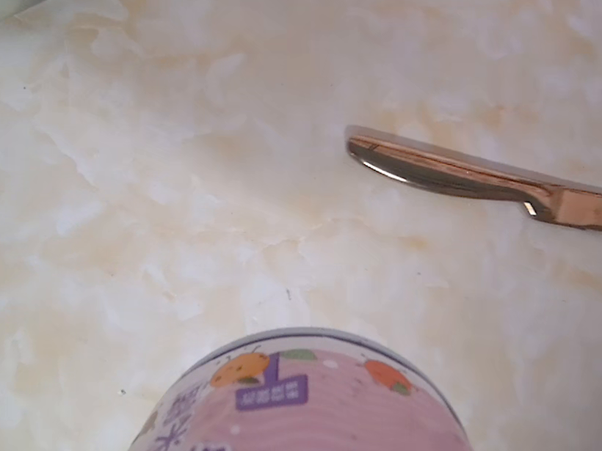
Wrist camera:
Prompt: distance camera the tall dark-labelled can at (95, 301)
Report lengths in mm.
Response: This image doesn't seem to have a tall dark-labelled can in it.

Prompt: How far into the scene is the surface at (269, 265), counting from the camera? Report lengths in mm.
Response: The z-distance from the camera to the surface at (269, 265) is 238 mm.

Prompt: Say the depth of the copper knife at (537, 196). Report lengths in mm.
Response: The estimated depth of the copper knife at (537, 196) from the camera is 256 mm.

